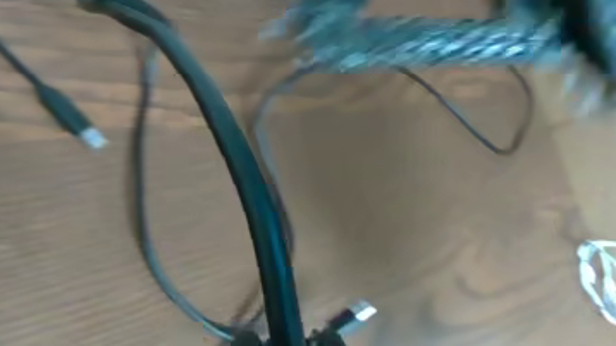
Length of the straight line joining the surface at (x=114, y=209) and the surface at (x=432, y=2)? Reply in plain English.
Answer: The 3D distance between the surface at (x=114, y=209) and the surface at (x=432, y=2) comes to 0.534 m.
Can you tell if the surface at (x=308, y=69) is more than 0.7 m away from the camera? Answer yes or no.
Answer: no
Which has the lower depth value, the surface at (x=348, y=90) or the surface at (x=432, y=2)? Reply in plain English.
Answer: From the camera's viewpoint, the closer of the surface at (x=348, y=90) and the surface at (x=432, y=2) is the surface at (x=348, y=90).
